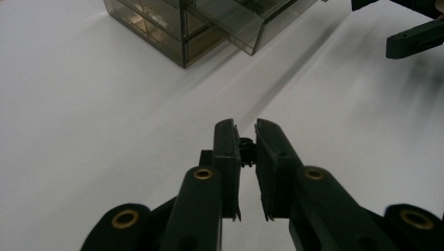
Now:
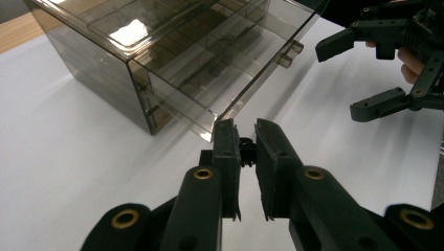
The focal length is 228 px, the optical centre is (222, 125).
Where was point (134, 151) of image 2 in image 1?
[167, 81]
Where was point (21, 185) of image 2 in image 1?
[60, 100]
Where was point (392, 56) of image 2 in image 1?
[430, 4]
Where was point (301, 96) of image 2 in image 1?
[329, 49]
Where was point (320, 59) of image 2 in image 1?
[354, 7]
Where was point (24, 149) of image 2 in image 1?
[62, 71]
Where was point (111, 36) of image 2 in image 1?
out of view
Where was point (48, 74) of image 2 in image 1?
[83, 11]
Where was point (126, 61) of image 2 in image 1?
out of view
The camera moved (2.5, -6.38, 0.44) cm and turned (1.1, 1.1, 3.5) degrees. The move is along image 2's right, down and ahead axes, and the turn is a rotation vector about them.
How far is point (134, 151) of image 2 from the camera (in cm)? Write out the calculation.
Match in image 1: (167, 81)
Lens distortion: small
With the camera's turn undone = (167, 81) rotated by (-1.1, -1.1, -3.5) degrees = (160, 89)
Shift in y = 89 − 151 = -62 px
Pixels from centre = 89 − 125 = -36 px
Depth = (focal length × move down − pixels from centre × move ahead) ÷ shift = (228 × (-6.38) − (-36) × 0.44) ÷ (-62) = (-1454.64 − (-15.84)) ÷ (-62) = -1438.8 ÷ (-62) = 23.2 cm
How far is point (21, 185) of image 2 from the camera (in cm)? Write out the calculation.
Match in image 1: (60, 100)
Lens distortion: small
With the camera's turn undone = (60, 100) rotated by (-1.1, -1.1, -3.5) degrees = (52, 114)
Shift in y = 114 − 185 = -71 px
Pixels from centre = 114 − 125 = -11 px
Depth = (focal length × move down − pixels from centre × move ahead) ÷ shift = (228 × (-6.38) − (-11) × 0.44) ÷ (-71) = (-1454.64 − (-4.84)) ÷ (-71) = -1449.8 ÷ (-71) = 20.4 cm
